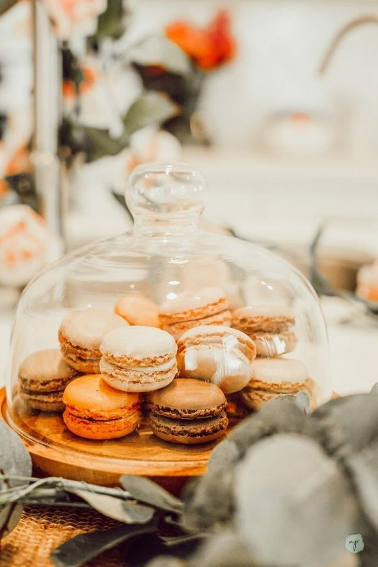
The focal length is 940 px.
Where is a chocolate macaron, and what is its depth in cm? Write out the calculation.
Location: (188, 412)
Opposite edges: (151, 411), (225, 412)
Apparent size = √((225 − 151)² + (412 − 411)²) = 74 px
True size ≈ 4.3 cm
Depth = focal length × true size ÷ apparent size = 940 × 4.3 ÷ 74 = 54.6 cm
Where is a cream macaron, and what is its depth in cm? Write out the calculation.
Location: (138, 359)
Opposite edges: (101, 359), (175, 358)
Apparent size = √((175 − 101)² + (359 − 358)²) = 74 px
True size ≈ 4.3 cm
Depth = focal length × true size ÷ apparent size = 940 × 4.3 ÷ 74 = 54.6 cm
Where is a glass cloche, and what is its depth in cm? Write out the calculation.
Location: (161, 337)
Opposite edges: (6, 417), (294, 269)
Apparent size = √((294 − 6)² + (417 − 269)²) = 324 px
True size ≈ 20.0 cm
Depth = focal length × true size ÷ apparent size = 940 × 20.0 ÷ 324 = 58.0 cm
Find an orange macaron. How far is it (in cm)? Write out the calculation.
Location: (99, 408)
Opposite edges: (63, 397), (139, 421)
Apparent size = √((139 − 63)² + (421 − 397)²) = 80 px
True size ≈ 4.6 cm
Depth = focal length × true size ÷ apparent size = 940 × 4.6 ÷ 80 = 54.0 cm
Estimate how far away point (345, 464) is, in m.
0.391
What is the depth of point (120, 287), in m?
0.590
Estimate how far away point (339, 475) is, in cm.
38.8
